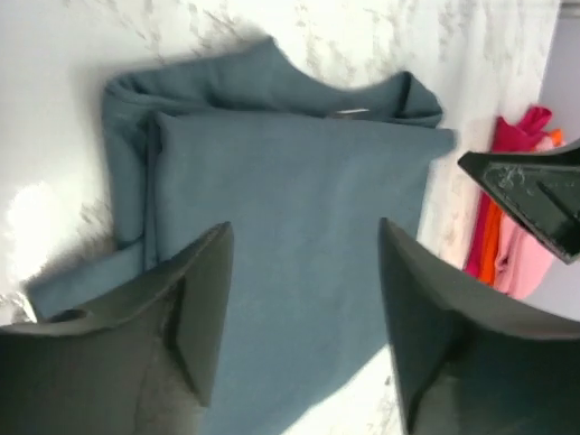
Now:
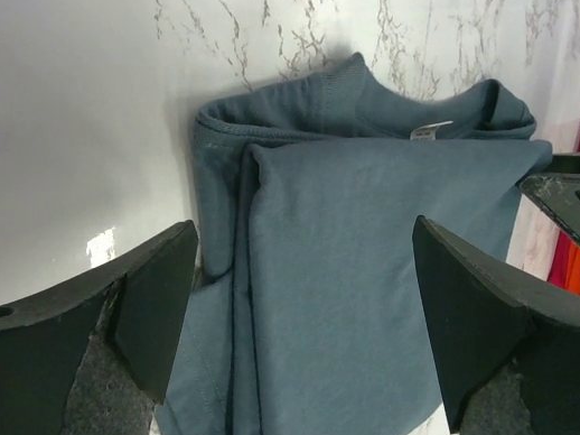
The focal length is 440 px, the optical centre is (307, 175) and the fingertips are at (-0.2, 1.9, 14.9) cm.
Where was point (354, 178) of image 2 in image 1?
[267, 154]
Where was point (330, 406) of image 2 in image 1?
[246, 371]
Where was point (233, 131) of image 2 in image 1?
[144, 102]
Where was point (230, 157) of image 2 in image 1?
[140, 127]
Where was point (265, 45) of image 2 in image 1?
[178, 22]
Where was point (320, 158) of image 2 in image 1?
[232, 133]
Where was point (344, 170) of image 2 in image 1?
[257, 146]
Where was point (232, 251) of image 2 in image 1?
[143, 219]
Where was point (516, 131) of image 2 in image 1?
[427, 120]
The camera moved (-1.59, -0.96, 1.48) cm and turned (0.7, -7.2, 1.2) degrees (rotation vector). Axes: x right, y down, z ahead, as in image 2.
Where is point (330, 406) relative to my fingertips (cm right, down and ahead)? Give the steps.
Match in image 1: (246, 371)
Lens distortion: small
With the camera's turn undone = (246, 371) rotated by (-0.7, 7.2, -1.2) degrees = (306, 376)
Shift in y = 376 - 406 = -30 px
Pixels from centre = 376 - 175 = 201 px
Depth = (focal length * move down - pixels from centre * move ahead) / shift = (440 * (-0.96) - 201 * 1.48) / (-30) = (-422.4 - 297.48) / (-30) = -719.88 / (-30) = 24.0 cm
Right of the camera = (x - centre x) * depth / focal length = (330 - 307) * 24.0 / 440 = 1.3 cm
Down from the camera = (y - centre y) * depth / focal length = (406 - 175) * 24.0 / 440 = 12.6 cm
From the fingertips = (right, down, depth) - fingertips = (1.3, 12.6, 24.0) - (-0.2, 1.9, 14.9) = (1.5, 10.7, 9.1) cm
Would the fingertips close on that exact spot? no
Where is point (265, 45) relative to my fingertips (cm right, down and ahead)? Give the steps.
Match in image 1: (178, 22)
Lens distortion: small
With the camera's turn undone = (178, 22) rotated by (-0.7, 7.2, -1.2) degrees = (234, 34)
Shift in x = 234 - 265 = -31 px
Pixels from centre = 234 - 307 = -73 px
Depth = (focal length * move right - pixels from centre * move ahead) / shift = (440 * (-1.59) - (-73) * 1.48) / (-31) = (-699.6 - (-108.04)) / (-31) = -591.56 / (-31) = 19.1 cm
Right of the camera = (x - centre x) * depth / focal length = (265 - 307) * 19.1 / 440 = -1.8 cm
Down from the camera = (y - centre y) * depth / focal length = (45 - 175) * 19.1 / 440 = -5.6 cm
From the fingertips = (right, down, depth) - fingertips = (-1.8, -5.6, 19.1) - (-0.2, 1.9, 14.9) = (-1.6, -7.5, 4.2) cm
Would the fingertips close on that exact spot? no
